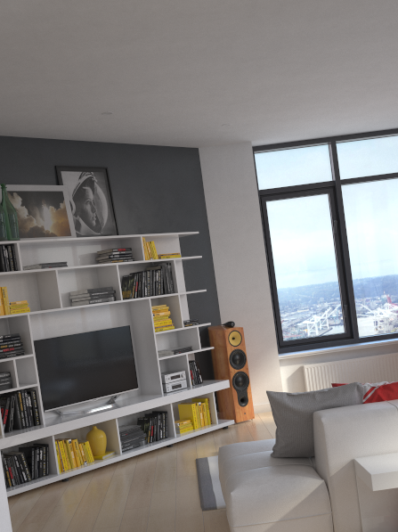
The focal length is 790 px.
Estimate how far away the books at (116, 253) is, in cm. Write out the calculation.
Opposite edges: (97, 254), (131, 252)
True span ≈ 33.0 cm
Apparent span = √((131 - 97)² + (254 - 252)²) = 34 px
Distance = focal length · true span / apparent span = 790 · 33.0 / 34 = 766.8 cm
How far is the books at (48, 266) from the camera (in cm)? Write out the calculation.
Opposite edges: (23, 267), (67, 264)
True span ≈ 38.3 cm
Apparent span = √((67 - 23)² + (267 - 264)²) = 44 px
Distance = focal length · true span / apparent span = 790 · 38.3 / 44 = 687.7 cm
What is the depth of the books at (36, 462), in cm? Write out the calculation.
Opposite edges: (34, 450), (35, 478)
True span ≈ 23.7 cm
Apparent span = √((35 - 34)² + (478 - 450)²) = 28 px
Distance = focal length · true span / apparent span = 790 · 23.7 / 28 = 668.7 cm
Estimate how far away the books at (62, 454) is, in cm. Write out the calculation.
Opposite edges: (61, 439), (66, 471)
True span ≈ 27.9 cm
Apparent span = √((66 - 61)² + (471 - 439)²) = 32 px
Distance = focal length · true span / apparent span = 790 · 27.9 / 32 = 688.8 cm
